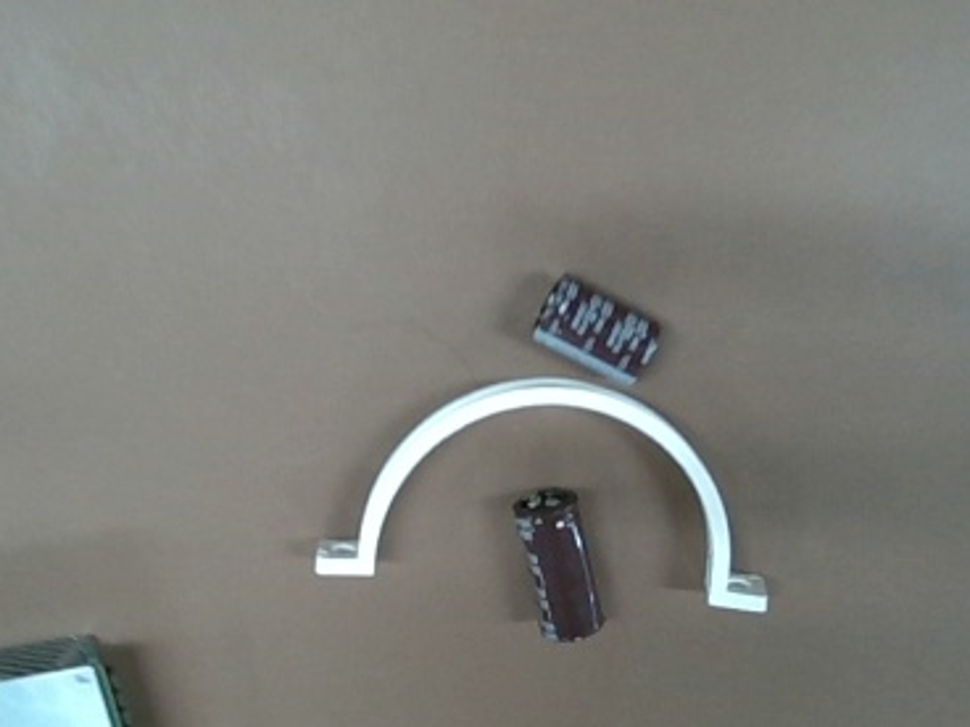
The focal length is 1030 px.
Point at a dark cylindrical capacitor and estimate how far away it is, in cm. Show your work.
Pixel: (562, 559)
Opposite edges: (542, 491), (574, 638)
Apparent size = sqrt((574 - 542)^2 + (638 - 491)^2) = 150 px
Real size: about 6.5 cm
Depth = focal length * real size / apparent size = 1030 * 6.5 / 150 = 44.6 cm
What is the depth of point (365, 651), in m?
0.48
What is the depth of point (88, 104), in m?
0.42
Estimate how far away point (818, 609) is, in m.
0.47
